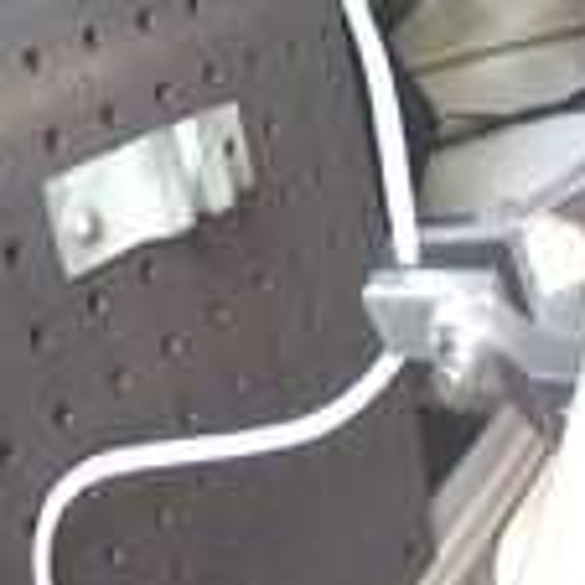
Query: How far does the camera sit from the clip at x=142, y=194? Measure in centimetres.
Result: about 20.1 cm
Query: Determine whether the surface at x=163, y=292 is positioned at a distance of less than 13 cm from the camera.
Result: no
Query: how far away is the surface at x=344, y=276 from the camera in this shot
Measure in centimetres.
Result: about 28.1 cm
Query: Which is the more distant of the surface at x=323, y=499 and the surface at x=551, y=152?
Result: the surface at x=551, y=152
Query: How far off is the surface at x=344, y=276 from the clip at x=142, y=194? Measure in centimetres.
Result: about 11.8 cm
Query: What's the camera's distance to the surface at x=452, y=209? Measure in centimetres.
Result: about 106.5 cm
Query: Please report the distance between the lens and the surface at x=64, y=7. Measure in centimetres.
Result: about 18.7 cm
